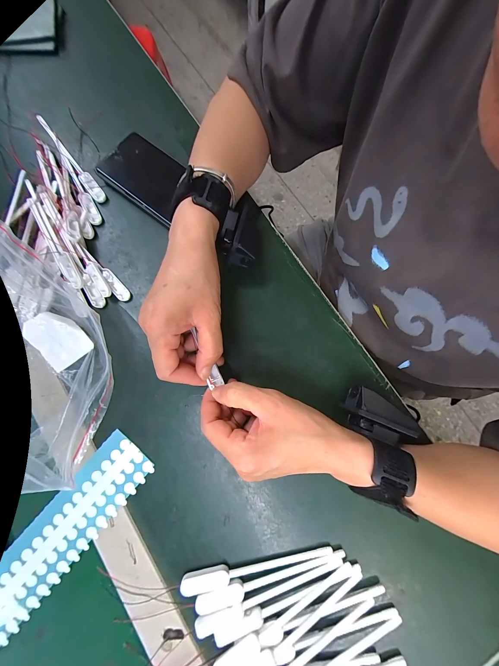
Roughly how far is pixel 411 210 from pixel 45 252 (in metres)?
0.385

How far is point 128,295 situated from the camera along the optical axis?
284 millimetres

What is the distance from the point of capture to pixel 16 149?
310mm

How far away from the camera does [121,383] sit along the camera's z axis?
27.2cm

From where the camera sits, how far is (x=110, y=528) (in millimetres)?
243

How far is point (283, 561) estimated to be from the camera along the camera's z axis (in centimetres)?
23.8

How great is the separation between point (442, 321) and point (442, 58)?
0.188 meters

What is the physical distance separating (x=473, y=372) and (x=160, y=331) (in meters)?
0.281

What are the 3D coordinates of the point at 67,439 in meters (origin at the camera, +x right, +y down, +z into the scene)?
(-0.177, 0.104, 0.237)

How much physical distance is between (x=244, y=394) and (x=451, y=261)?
201 mm

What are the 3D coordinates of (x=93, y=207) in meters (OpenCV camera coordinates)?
(-0.192, -0.155, 0.302)

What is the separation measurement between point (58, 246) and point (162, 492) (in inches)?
11.30

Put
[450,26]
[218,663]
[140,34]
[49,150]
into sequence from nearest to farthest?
1. [450,26]
2. [218,663]
3. [49,150]
4. [140,34]

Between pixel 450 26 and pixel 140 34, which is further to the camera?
pixel 140 34

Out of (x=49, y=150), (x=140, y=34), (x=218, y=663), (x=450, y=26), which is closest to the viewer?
(x=450, y=26)

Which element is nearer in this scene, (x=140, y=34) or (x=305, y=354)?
(x=305, y=354)

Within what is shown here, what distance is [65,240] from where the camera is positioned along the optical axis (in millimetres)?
274

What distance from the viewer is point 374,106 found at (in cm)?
21.4

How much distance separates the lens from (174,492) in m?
0.250

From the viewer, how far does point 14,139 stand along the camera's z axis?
31.6 cm

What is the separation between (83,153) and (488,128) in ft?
1.352

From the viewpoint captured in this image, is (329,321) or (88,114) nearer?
(329,321)

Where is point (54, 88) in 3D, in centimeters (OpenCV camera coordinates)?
(-26.6, -33.3, 33.4)
